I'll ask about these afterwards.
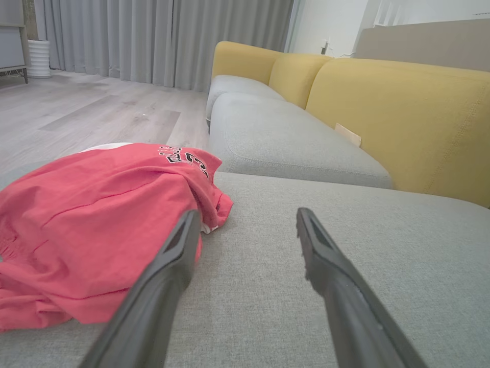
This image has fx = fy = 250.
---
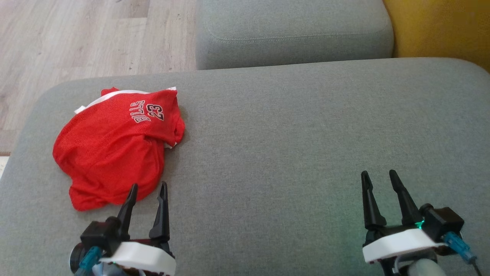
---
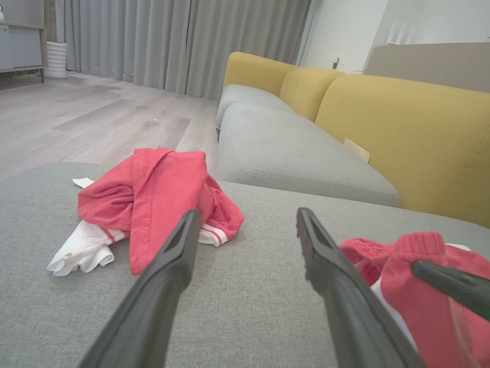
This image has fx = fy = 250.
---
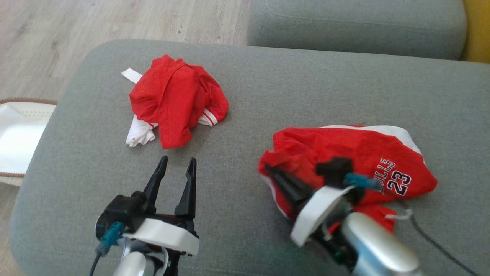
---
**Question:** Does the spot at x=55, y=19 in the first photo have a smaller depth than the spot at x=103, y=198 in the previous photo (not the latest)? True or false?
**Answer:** False

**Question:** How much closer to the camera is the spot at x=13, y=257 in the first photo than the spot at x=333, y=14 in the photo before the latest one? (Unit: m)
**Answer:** 2.3 m

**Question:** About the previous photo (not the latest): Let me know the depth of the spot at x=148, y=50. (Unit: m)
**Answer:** 3.3 m

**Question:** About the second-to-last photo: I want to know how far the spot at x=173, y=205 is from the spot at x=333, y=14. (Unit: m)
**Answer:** 3.0 m

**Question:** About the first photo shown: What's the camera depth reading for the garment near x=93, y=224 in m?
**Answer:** 0.2 m

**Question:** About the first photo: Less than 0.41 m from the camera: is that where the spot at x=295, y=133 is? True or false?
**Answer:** False

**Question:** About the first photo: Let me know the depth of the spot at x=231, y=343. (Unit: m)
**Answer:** 0.2 m

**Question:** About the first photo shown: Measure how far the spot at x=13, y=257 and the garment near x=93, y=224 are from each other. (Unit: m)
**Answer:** 0.1 m

